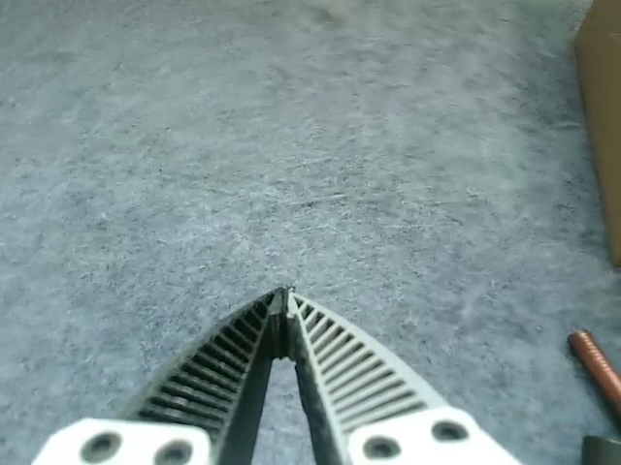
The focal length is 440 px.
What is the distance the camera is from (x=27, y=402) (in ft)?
0.643

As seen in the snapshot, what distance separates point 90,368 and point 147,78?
18.3 centimetres

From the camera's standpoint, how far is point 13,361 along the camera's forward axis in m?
0.206

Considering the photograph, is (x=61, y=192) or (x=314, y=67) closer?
(x=61, y=192)

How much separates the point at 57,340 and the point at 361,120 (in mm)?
191

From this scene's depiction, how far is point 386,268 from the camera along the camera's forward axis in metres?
0.205

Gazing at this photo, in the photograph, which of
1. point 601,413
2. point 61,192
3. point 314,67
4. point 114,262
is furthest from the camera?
point 314,67

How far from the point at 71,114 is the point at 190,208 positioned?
116 mm

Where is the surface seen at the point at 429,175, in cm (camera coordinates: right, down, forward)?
(6.1, -2.9, 22.5)

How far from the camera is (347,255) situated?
210 millimetres

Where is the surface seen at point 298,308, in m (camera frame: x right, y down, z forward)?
(-0.003, 0.021, 0.121)

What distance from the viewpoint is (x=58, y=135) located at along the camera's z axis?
27.1cm

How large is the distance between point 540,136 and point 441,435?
0.200 m

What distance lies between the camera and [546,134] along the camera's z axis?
22.9cm

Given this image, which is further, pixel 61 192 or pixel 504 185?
pixel 61 192

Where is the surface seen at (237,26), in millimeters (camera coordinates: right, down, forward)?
(-50, -139, 298)

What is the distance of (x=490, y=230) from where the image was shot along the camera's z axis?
20.7 cm

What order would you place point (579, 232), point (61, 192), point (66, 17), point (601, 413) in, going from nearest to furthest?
point (601, 413) → point (579, 232) → point (61, 192) → point (66, 17)

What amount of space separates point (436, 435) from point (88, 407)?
17.0 centimetres

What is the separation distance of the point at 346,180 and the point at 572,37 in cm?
16.5

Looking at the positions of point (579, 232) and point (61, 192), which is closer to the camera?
point (579, 232)

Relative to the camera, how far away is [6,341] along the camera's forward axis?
0.692 ft

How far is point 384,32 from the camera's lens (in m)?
0.278
